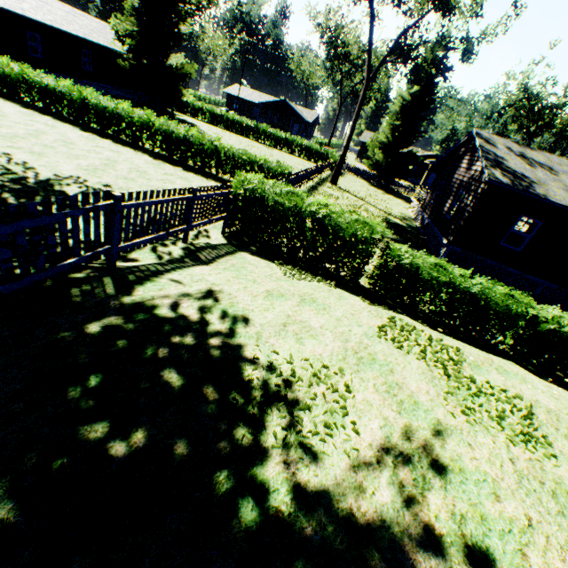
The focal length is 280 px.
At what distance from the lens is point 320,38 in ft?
147

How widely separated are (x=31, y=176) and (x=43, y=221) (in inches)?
321

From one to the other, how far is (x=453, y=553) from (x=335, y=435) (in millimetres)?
1229

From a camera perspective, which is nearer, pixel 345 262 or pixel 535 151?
pixel 345 262

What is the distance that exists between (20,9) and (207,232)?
28286 mm

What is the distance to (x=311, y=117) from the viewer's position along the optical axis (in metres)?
63.5

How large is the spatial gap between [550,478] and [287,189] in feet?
28.6

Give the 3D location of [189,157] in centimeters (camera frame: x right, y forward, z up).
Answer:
(-540, 1622, 722)

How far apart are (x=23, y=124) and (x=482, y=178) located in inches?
896

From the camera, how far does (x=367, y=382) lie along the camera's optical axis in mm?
3977

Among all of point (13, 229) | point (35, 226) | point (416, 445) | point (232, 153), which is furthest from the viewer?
point (232, 153)

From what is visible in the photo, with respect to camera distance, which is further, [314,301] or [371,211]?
[371,211]

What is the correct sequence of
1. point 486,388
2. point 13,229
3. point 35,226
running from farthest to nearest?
point 486,388 > point 35,226 > point 13,229

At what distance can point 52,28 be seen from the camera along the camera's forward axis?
24.2 metres

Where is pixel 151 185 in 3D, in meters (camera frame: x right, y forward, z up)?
(-5.65, 12.10, 4.22)

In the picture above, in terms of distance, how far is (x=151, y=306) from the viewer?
4.43m

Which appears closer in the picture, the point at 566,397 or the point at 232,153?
the point at 566,397

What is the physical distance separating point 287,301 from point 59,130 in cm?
1718

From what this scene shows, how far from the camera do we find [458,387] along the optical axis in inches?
172

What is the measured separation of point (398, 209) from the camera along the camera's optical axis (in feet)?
86.2

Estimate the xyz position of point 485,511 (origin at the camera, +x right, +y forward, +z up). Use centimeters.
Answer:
(186, 262, -210)

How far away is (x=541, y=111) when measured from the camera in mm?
43781

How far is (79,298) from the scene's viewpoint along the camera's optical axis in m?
4.17
